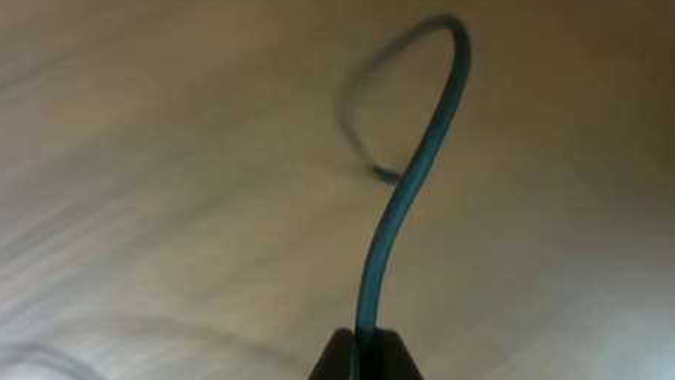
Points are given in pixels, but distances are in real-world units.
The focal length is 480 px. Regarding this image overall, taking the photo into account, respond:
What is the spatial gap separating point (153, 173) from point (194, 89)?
7.4 centimetres

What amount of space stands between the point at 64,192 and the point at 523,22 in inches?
15.27

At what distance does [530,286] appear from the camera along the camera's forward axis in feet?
1.14

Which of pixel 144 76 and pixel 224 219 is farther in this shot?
pixel 144 76

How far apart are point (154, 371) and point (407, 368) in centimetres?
32.4

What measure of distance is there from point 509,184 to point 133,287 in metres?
0.29

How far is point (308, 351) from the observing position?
34.6 centimetres

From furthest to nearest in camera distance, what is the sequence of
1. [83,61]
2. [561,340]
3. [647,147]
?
1. [83,61]
2. [647,147]
3. [561,340]

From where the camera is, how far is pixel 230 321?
1.157ft

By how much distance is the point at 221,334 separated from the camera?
0.35 meters

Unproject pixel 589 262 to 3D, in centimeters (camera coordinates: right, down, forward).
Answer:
(18.9, 5.4, 34.8)

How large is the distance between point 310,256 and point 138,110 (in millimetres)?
179

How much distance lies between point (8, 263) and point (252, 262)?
180 millimetres

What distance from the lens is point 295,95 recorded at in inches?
15.06

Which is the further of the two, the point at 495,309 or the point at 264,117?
the point at 264,117

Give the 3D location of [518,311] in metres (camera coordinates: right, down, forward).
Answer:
(0.132, 0.088, 0.344)

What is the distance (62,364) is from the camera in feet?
1.16

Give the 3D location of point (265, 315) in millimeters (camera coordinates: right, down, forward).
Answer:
(-51, 90, 352)

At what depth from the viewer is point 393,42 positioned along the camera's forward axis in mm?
387

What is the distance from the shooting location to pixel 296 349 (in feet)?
1.14

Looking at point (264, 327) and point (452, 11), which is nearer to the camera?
point (264, 327)

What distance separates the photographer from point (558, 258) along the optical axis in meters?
0.35

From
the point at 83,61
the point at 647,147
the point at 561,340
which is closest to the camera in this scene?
the point at 561,340
